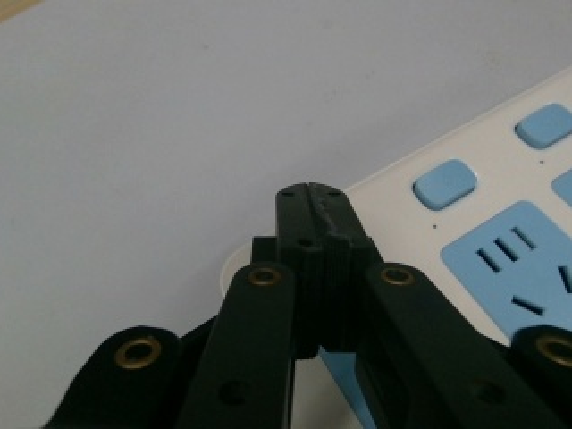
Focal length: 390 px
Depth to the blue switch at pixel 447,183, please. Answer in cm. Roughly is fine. 12 cm
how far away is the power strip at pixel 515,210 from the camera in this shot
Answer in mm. 112 mm
